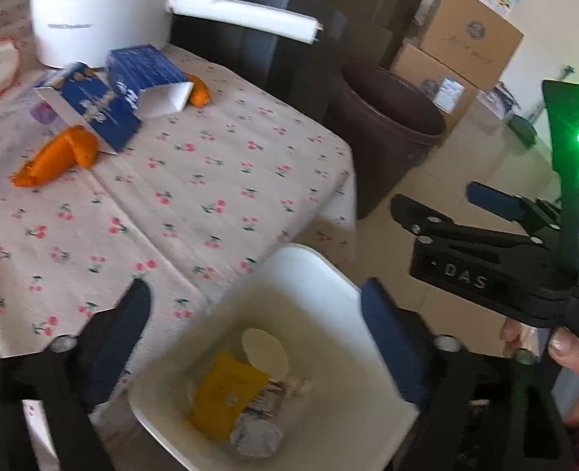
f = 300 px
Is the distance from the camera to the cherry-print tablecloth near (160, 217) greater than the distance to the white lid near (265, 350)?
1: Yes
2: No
2
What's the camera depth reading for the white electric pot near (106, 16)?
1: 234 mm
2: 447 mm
1
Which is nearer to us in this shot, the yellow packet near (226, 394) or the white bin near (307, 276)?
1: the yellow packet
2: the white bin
2
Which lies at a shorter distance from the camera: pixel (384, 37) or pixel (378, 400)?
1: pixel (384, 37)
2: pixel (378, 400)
2
